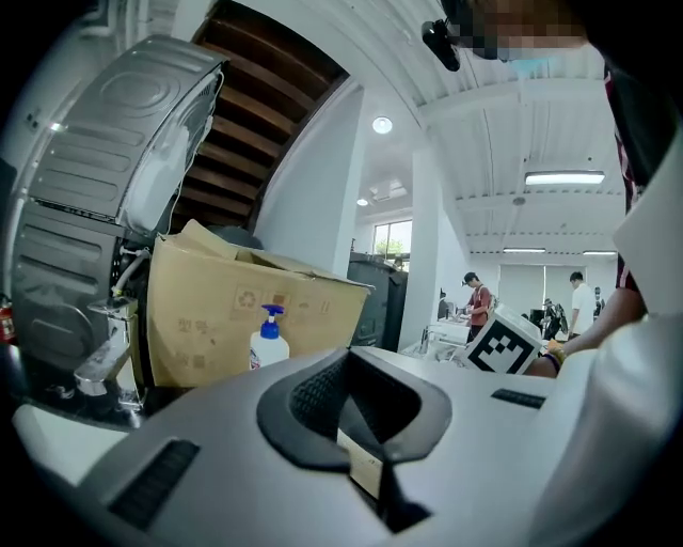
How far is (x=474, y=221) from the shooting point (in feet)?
10.196

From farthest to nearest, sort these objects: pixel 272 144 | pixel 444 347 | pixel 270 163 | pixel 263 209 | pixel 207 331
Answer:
pixel 263 209 → pixel 270 163 → pixel 272 144 → pixel 444 347 → pixel 207 331

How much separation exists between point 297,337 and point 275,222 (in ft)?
4.466

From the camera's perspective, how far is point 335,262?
74.5cm

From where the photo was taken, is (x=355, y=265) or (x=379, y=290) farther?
(x=379, y=290)

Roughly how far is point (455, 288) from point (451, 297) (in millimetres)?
296

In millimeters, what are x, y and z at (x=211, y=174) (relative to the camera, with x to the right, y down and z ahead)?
(-1388, -1013, 1262)

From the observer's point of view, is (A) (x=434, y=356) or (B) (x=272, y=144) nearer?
(A) (x=434, y=356)

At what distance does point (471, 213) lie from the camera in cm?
280.9

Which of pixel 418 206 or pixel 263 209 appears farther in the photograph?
pixel 263 209

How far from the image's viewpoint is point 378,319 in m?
1.171

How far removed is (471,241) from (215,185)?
5.742 metres

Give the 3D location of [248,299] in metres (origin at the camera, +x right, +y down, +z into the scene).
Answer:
(-0.185, 0.055, 0.282)

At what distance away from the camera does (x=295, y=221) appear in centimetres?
112.3

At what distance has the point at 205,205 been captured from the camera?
1.519 metres

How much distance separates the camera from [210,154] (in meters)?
1.075

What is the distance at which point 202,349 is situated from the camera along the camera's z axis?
0.755 feet

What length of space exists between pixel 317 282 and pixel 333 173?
80.2 centimetres

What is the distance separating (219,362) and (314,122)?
7.095 ft

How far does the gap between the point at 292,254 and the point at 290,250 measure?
0.057m

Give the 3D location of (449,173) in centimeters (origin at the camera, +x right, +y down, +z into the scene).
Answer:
(159.5, -147.2, 196.3)

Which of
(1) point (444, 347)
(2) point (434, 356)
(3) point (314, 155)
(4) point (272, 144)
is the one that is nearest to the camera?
(2) point (434, 356)

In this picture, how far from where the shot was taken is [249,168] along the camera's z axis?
135.6cm
